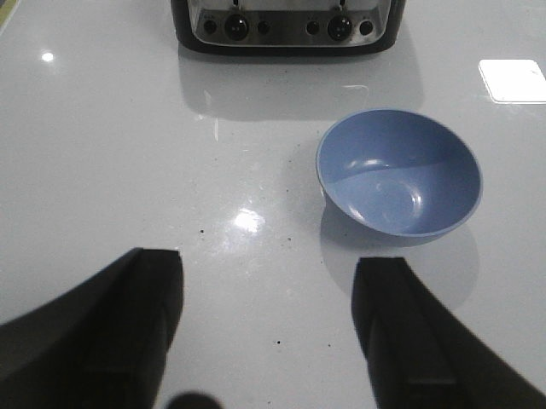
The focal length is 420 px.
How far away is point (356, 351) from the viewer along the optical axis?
316mm

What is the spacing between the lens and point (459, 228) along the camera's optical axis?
0.38 meters

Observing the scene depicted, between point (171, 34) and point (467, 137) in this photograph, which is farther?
point (171, 34)

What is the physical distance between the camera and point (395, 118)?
15.42 inches

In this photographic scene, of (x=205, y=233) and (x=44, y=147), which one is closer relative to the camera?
(x=205, y=233)

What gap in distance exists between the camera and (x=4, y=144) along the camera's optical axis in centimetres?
43.5

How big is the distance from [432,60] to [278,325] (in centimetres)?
37.5

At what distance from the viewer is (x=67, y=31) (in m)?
0.55

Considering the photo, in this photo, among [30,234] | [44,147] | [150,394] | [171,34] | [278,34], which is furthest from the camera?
[171,34]

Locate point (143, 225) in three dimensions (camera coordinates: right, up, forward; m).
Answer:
(-0.117, -0.036, 0.379)

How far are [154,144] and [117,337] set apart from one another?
0.37m

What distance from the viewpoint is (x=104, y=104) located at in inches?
18.50

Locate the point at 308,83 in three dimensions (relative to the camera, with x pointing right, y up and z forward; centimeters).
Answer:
(4.1, 12.0, 49.2)

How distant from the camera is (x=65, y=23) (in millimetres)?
559

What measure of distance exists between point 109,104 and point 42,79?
9.6 centimetres

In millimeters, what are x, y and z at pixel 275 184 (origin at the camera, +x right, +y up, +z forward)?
(2, 1, 407)

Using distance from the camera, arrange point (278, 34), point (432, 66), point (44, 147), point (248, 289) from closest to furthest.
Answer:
point (248, 289) → point (44, 147) → point (278, 34) → point (432, 66)

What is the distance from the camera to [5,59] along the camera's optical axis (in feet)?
1.69

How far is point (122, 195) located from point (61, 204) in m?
0.06

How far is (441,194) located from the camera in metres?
0.38

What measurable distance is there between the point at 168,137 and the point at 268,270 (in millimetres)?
184

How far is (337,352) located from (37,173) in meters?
0.33

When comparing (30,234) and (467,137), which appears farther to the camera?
(467,137)
